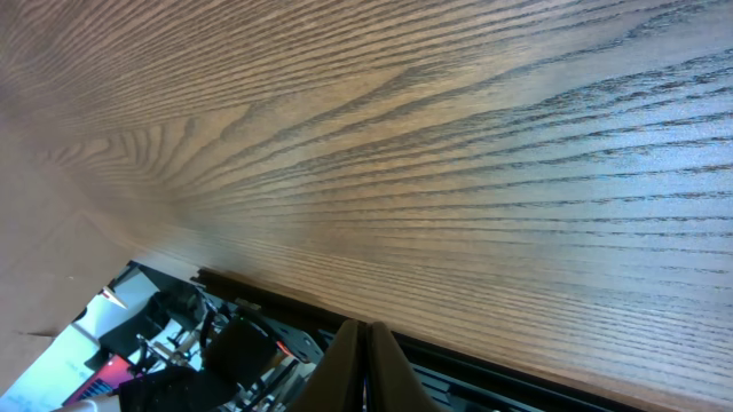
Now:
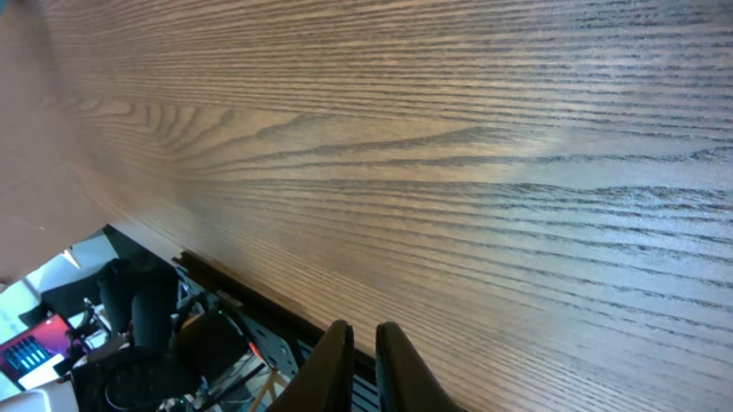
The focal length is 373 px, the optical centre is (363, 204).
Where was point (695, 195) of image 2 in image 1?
[644, 78]
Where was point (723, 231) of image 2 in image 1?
[684, 111]
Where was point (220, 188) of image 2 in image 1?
[208, 199]
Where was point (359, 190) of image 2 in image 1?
[325, 166]
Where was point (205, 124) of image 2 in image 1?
[174, 139]
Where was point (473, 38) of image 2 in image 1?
out of view
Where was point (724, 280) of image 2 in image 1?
[699, 165]
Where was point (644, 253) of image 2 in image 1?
[611, 157]
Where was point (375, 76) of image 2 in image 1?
[301, 43]
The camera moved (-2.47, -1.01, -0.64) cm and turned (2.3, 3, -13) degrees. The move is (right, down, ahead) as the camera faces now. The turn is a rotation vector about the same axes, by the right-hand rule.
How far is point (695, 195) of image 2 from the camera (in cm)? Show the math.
In image 1: (644, 78)
Lens distortion: small
Corrected for the turn = (644, 78) rotated by (-2.3, -3, 13) degrees = (630, 160)
Shift in x = 630 − 695 = -65 px
Pixels from centre = 630 − 363 = 267 px
Depth = (focal length × move right − pixels from centre × move ahead) ÷ shift = (373 × (-2.47) − 267 × (-0.64)) ÷ (-65) = (-921.31 − (-170.88)) ÷ (-65) = -750.43 ÷ (-65) = 11.5 cm
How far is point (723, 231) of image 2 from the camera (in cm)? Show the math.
In image 1: (684, 111)
Lens distortion: small
Corrected for the turn = (684, 111) rotated by (-2.3, -3, 13) degrees = (660, 199)
Shift in x = 660 − 723 = -63 px
Pixels from centre = 660 − 363 = 297 px
Depth = (focal length × move right − pixels from centre × move ahead) ÷ shift = (373 × (-2.47) − 297 × (-0.64)) ÷ (-63) = (-921.31 − (-190.08)) ÷ (-63) = -731.23 ÷ (-63) = 11.6 cm
